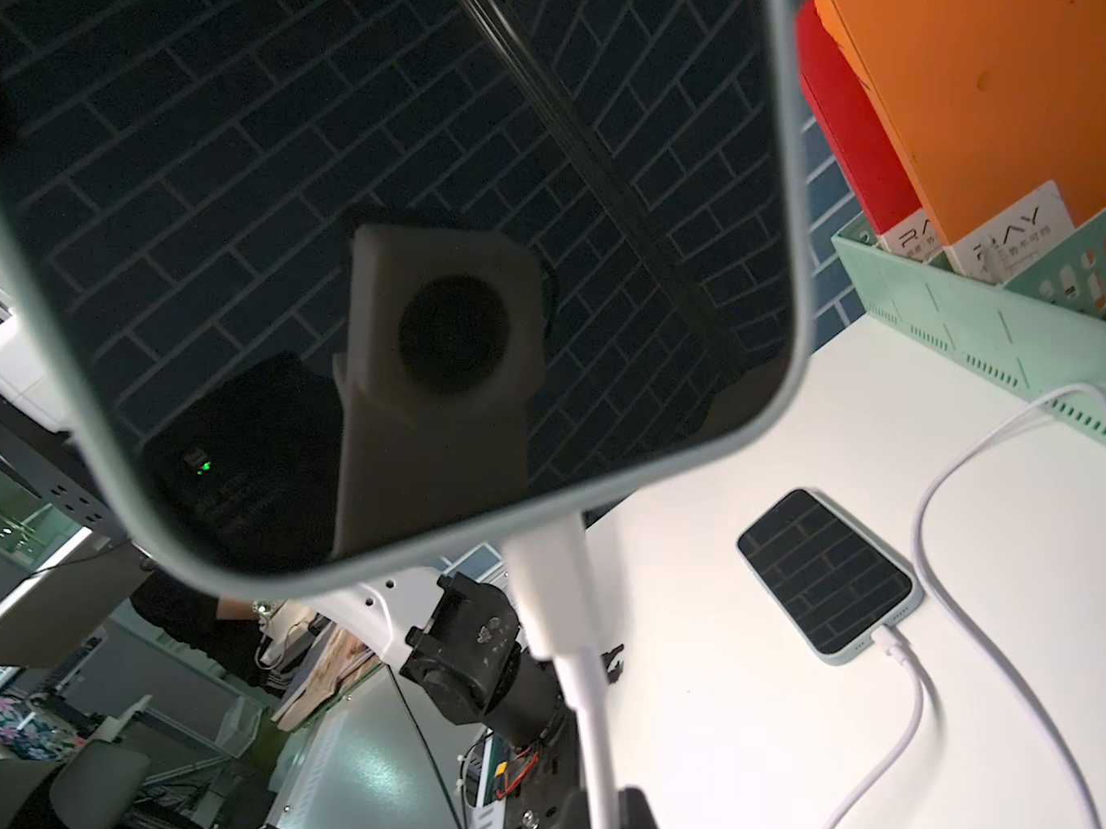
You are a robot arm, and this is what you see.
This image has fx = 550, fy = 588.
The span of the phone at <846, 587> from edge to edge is 7.4 cm.
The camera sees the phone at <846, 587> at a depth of 34.9 cm.
